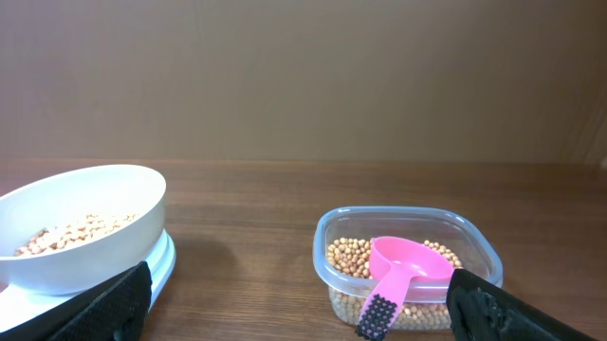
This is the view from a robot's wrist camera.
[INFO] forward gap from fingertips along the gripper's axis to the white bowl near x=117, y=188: 0.262 metres
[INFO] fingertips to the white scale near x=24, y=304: 0.328 metres
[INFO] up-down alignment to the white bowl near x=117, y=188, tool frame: 0.108 metres down
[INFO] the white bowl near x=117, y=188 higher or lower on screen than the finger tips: higher
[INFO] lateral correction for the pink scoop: 0.076 metres to the right
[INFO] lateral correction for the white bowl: left
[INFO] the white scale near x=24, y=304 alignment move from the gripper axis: 0.256 metres to the left, then 0.159 metres down
